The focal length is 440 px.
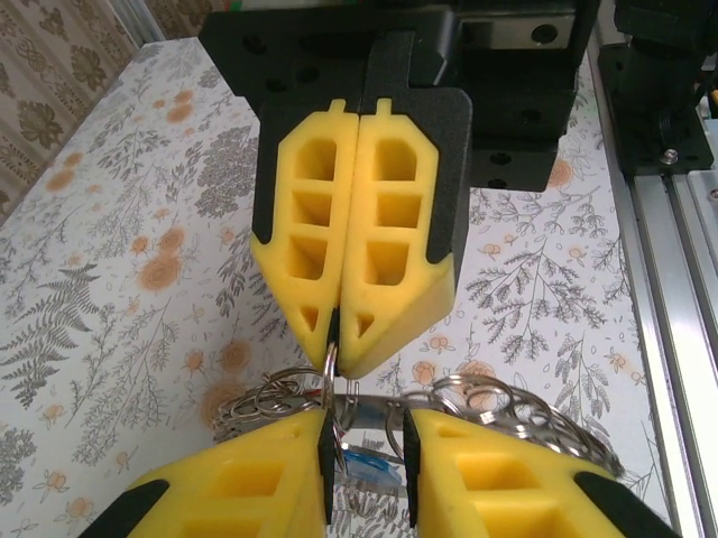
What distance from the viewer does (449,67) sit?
10.1 cm

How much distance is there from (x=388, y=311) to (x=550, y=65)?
0.266 ft

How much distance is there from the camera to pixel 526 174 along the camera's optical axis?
0.477 feet

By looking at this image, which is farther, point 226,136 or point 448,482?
point 226,136

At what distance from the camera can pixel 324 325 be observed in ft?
0.343

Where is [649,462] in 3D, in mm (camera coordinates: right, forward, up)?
(179, 270, -120)

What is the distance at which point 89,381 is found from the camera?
39.0 cm

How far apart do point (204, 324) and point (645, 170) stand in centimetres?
42.2

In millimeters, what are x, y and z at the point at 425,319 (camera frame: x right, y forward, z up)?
(16, 115, -13)

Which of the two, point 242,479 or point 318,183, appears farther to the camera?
point 318,183

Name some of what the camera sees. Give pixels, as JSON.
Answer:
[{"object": "hanging keys", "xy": [368, 469]}]

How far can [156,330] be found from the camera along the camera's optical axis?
407 millimetres

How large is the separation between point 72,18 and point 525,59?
0.826m

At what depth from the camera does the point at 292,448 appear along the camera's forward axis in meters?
0.072

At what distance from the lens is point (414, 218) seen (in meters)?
0.106

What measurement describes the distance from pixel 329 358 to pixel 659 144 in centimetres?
42.8

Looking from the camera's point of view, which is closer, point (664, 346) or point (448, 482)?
point (448, 482)

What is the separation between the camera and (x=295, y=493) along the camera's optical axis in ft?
0.202
